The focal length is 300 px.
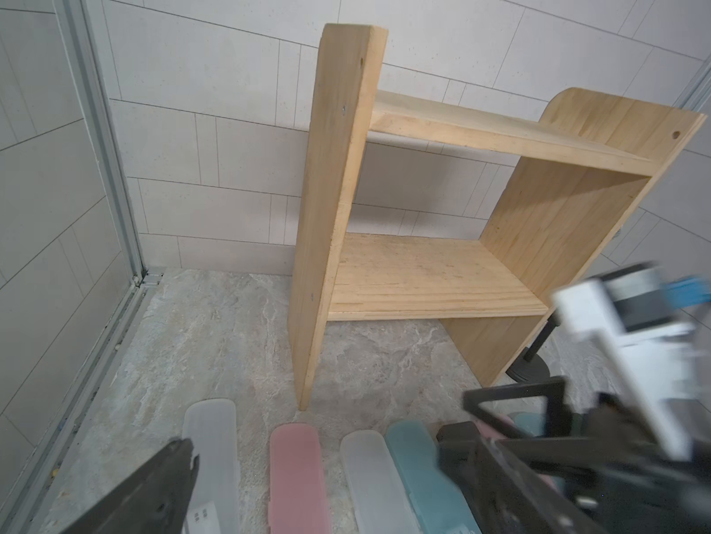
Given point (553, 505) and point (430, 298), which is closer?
point (553, 505)

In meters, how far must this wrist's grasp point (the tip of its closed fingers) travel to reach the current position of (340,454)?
0.411

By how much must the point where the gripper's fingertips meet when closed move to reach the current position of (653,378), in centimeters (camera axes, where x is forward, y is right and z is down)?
(6.5, 15.4, -0.2)

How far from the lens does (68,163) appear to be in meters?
0.437

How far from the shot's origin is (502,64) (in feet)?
2.007

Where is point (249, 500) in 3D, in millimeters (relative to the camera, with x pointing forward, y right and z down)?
(372, -140, 289)

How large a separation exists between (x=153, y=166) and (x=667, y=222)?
1146mm

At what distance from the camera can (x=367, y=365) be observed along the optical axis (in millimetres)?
580

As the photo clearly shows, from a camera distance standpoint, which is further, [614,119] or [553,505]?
[614,119]

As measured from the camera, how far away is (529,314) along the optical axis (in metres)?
0.519

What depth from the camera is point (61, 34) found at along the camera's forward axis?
417 millimetres

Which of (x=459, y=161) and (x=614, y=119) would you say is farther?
(x=459, y=161)

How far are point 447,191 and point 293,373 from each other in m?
0.529

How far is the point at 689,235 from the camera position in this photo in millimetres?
728

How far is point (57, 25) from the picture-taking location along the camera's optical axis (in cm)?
41.1

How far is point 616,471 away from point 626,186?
1.249ft

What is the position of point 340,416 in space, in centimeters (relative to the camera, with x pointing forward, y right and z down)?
(49.0, -2.7, 23.5)

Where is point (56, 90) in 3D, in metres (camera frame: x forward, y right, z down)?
(0.411, -0.432, -0.239)

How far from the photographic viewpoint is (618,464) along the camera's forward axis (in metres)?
0.147

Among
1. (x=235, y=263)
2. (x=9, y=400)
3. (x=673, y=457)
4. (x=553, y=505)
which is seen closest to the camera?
(x=553, y=505)

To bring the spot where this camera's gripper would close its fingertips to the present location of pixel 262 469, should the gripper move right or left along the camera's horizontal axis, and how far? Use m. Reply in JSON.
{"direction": "left", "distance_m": 0.126}

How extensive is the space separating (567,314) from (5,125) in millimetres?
584

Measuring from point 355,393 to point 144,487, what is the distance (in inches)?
19.42

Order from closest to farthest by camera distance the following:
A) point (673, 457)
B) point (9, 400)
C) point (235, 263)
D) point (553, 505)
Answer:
1. point (553, 505)
2. point (673, 457)
3. point (9, 400)
4. point (235, 263)

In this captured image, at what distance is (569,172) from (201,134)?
0.619m

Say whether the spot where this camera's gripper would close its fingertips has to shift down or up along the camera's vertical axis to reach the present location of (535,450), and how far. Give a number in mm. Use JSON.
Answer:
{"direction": "down", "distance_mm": 41}

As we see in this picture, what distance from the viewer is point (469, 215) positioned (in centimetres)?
79.8
